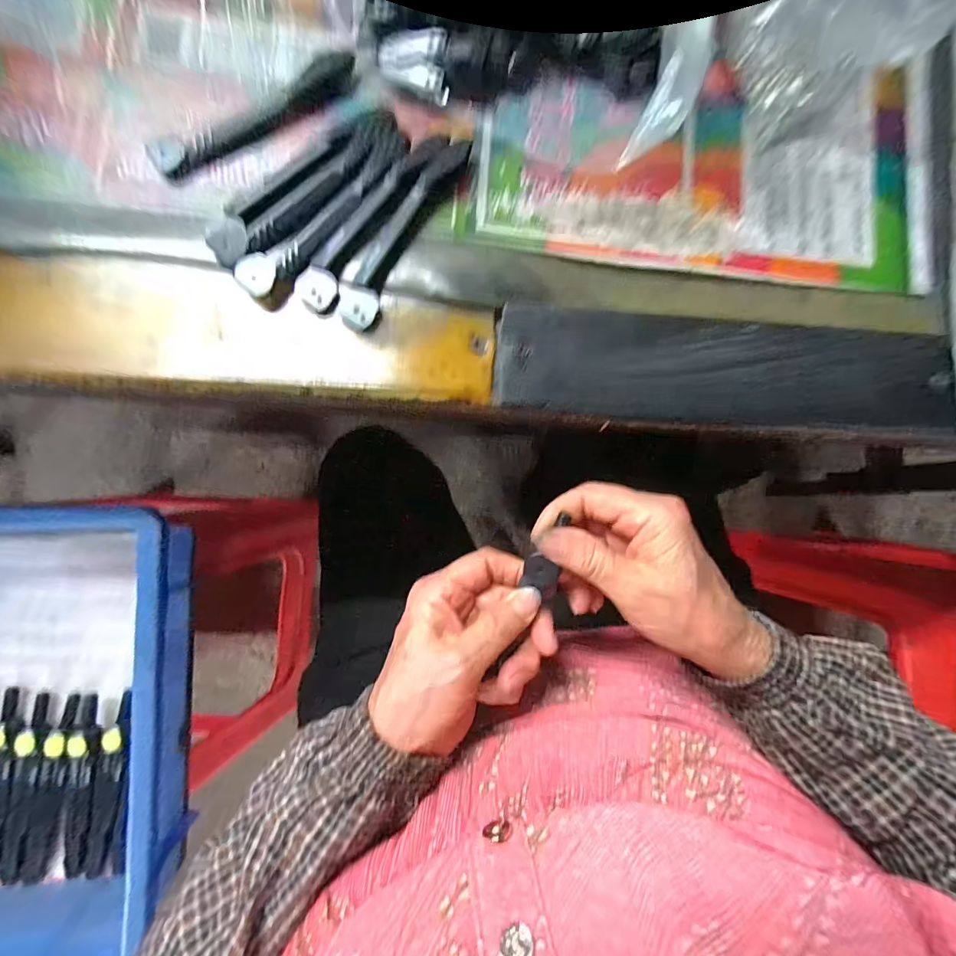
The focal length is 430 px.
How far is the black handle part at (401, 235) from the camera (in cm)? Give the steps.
Edge pixels: (456, 141), (347, 327)
True span ≈ 10.1 cm
Span in the image = √((456 − 347)² + (327 − 141)²) = 216 px
Distance from the camera = focal length × true span / span in the image = 430 × 10.1 / 216 = 20.1 cm
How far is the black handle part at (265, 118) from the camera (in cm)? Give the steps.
Edge pixels: (155, 168), (356, 59)
True span ≈ 10.8 cm
Span in the image = √((356 − 155)² + (168 − 59)²) = 229 px
Distance from the camera = focal length × true span / span in the image = 430 × 10.8 / 229 = 20.3 cm
